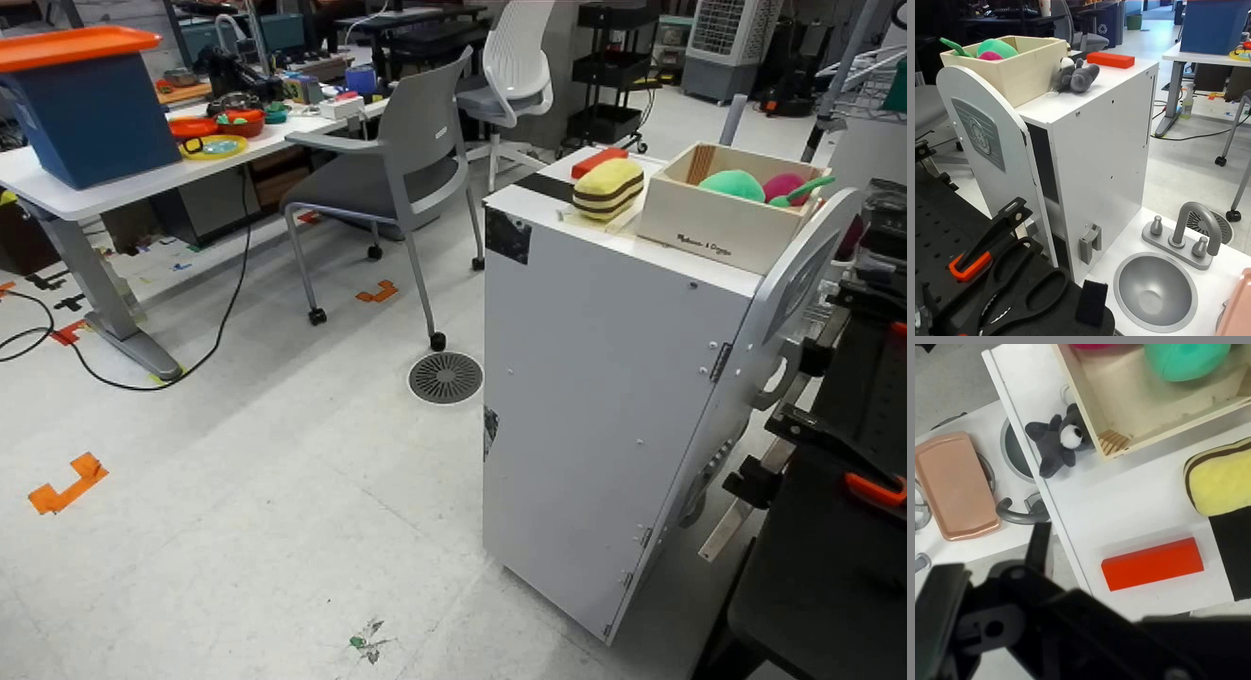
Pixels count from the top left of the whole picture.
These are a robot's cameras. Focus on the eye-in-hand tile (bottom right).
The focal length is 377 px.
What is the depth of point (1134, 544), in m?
0.367
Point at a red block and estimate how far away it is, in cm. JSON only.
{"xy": [1154, 564], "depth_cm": 35.2}
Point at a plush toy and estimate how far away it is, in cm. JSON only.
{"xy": [1246, 472], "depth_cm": 27.9}
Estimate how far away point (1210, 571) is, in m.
0.359
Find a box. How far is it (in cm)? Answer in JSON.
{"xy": [1141, 408], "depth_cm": 33.1}
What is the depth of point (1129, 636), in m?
0.080
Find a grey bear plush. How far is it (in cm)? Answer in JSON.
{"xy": [1061, 440], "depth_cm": 31.9}
